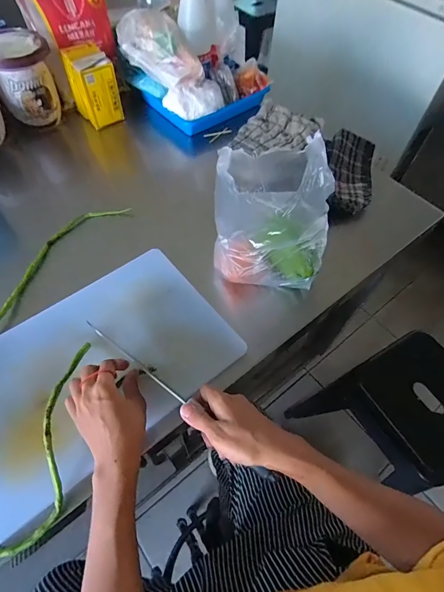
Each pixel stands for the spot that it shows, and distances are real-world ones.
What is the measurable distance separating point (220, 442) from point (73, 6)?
874 millimetres

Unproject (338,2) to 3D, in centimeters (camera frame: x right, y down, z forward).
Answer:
(56.5, -142.8, 167.6)

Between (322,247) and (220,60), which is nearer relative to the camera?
(322,247)

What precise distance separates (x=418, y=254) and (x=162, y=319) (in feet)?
4.475

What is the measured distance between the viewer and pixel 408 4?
1430 mm

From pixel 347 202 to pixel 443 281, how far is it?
1.144 metres

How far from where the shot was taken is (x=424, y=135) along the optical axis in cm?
174.2

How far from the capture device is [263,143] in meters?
0.696

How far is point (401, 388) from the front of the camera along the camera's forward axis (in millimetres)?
892

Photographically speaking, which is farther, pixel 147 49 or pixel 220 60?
pixel 220 60

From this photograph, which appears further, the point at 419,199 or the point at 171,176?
the point at 171,176

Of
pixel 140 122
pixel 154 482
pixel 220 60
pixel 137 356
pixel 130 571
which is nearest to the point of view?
pixel 130 571

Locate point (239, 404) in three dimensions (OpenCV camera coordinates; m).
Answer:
(0.018, 0.112, 0.357)

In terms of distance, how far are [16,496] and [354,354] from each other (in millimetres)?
1201

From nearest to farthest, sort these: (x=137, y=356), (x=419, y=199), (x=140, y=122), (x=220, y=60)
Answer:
1. (x=137, y=356)
2. (x=419, y=199)
3. (x=220, y=60)
4. (x=140, y=122)

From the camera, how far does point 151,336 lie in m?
0.485

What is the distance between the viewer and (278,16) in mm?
2018

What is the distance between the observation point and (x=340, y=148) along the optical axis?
2.244 feet

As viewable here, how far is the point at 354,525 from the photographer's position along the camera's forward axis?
327 mm

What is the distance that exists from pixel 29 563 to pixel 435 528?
122.8 centimetres

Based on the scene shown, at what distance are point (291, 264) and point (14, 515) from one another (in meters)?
0.451

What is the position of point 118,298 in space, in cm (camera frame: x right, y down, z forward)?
(-15.2, 0.4, 50.5)

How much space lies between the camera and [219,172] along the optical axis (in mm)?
417
